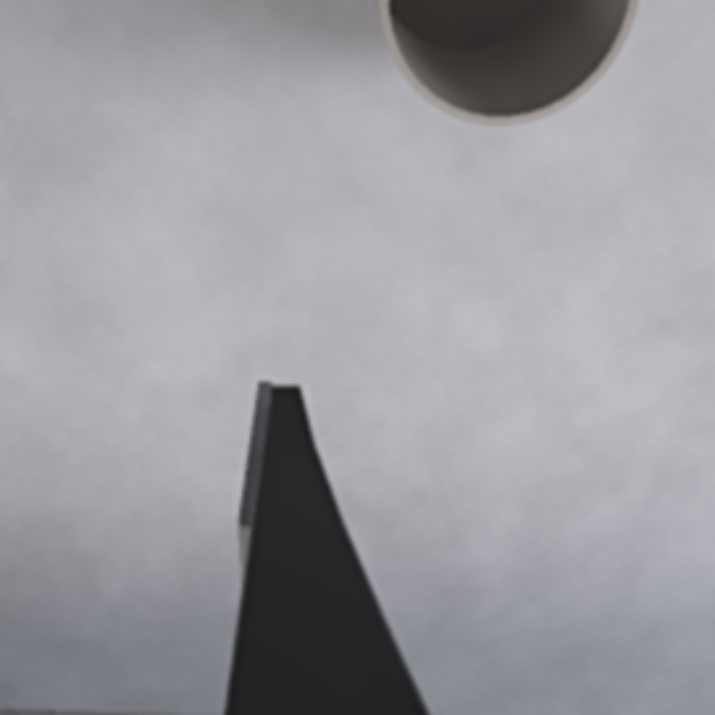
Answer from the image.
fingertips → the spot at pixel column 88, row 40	33.8 cm.
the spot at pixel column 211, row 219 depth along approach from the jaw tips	32.8 cm.
